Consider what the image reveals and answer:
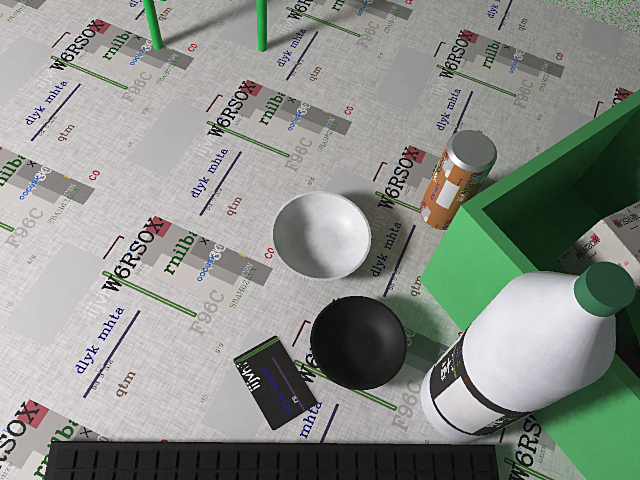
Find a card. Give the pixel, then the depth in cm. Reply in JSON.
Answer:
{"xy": [275, 382], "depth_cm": 62.4}

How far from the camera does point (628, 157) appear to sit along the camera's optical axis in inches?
26.29

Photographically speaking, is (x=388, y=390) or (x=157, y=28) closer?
(x=388, y=390)

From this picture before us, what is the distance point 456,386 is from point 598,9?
67.8 centimetres

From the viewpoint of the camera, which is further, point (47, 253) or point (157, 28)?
point (157, 28)

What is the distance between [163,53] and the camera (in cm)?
81.8

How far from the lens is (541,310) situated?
39.1cm

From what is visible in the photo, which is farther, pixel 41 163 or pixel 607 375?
pixel 41 163

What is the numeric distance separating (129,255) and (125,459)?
224 millimetres

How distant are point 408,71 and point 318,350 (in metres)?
0.428

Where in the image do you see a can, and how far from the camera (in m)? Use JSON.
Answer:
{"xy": [457, 176], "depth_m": 0.622}

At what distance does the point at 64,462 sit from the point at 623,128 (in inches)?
26.24

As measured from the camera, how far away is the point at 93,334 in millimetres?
634

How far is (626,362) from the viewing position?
0.617 meters

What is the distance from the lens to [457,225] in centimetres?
56.2

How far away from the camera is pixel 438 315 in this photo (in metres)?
0.673

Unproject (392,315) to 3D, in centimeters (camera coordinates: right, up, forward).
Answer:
(7.8, -8.1, 64.1)

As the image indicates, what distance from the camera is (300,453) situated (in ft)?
1.898

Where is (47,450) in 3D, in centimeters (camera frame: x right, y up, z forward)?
(-26.4, -20.4, 57.8)
